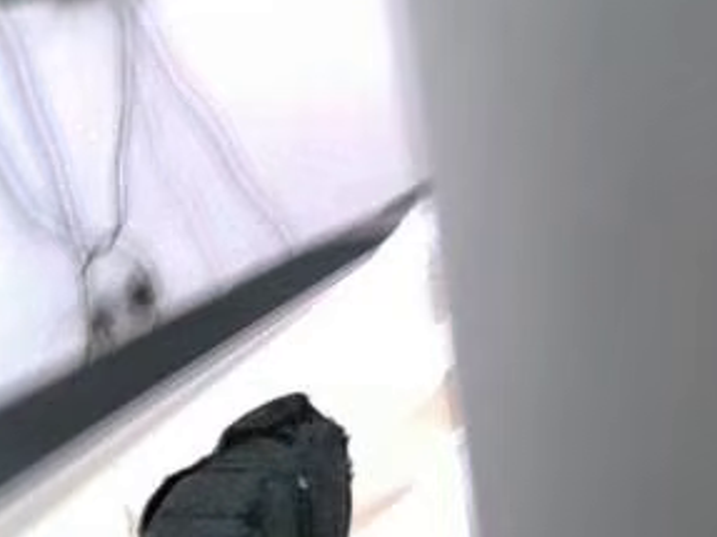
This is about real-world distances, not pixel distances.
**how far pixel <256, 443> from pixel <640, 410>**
approximately 2 inches

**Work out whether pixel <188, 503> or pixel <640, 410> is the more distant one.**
pixel <188, 503>

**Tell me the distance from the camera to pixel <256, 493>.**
approximately 3 inches

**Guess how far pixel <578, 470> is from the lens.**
approximately 2 inches

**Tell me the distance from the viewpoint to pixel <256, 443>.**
approximately 4 inches

